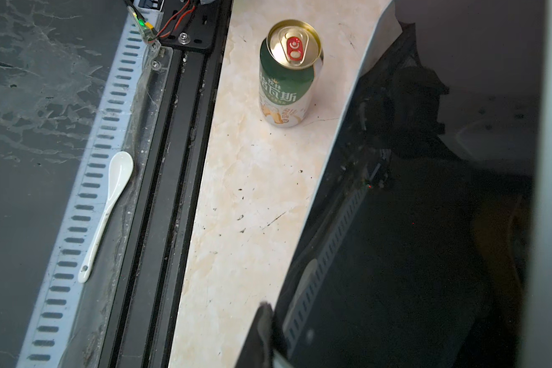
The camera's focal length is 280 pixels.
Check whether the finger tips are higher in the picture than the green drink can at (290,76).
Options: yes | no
no
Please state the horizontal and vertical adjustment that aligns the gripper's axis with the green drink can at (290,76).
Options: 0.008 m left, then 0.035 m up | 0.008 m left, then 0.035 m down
0.008 m left, then 0.035 m up
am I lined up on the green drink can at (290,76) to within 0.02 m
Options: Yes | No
No
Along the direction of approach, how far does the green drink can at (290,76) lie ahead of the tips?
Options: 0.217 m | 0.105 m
0.217 m
